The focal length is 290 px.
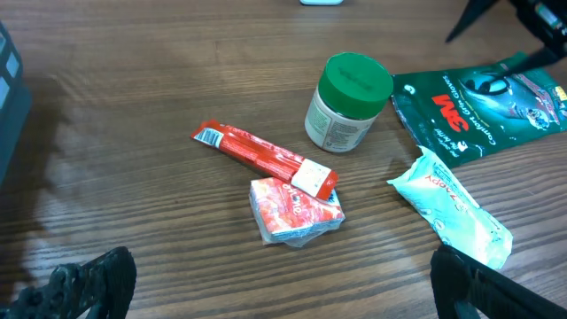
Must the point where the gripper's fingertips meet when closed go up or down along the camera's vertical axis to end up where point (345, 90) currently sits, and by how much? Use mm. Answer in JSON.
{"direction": "up", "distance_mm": 94}

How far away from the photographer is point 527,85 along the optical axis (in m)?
0.41

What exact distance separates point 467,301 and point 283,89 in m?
0.31

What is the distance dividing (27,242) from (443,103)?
1.485ft

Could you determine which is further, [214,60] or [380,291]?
[214,60]

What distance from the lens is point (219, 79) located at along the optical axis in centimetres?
34.6

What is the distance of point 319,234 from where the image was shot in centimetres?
25.4

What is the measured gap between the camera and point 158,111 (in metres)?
0.30

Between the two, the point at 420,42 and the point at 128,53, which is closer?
the point at 128,53

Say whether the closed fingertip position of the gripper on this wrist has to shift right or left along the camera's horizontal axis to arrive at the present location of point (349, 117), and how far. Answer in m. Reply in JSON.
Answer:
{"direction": "right", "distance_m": 0.060}

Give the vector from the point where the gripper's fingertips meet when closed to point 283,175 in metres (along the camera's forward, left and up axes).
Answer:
(0.157, 0.000, 0.021)

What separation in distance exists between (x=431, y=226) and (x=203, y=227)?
22.2 centimetres

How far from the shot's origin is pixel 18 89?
25.5 centimetres

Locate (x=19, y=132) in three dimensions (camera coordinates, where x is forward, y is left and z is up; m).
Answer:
(0.261, 0.243, 0.025)

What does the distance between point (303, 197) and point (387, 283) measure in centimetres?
10.6

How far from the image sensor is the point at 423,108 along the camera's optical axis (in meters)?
0.36

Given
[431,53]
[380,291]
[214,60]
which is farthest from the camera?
[431,53]

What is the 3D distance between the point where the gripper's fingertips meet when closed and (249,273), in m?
0.15

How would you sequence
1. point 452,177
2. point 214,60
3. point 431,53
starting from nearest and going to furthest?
point 452,177, point 214,60, point 431,53

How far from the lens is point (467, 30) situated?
0.52m

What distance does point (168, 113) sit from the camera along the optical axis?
0.31m

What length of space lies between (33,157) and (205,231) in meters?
0.17

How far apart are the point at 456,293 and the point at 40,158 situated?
322mm

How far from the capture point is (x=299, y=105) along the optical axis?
34.6cm

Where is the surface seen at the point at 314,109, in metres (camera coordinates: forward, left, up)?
(0.285, -0.030, 0.050)

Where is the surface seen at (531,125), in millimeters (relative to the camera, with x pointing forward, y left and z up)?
(382, -331, 47)

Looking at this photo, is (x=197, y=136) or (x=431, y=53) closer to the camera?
(x=197, y=136)
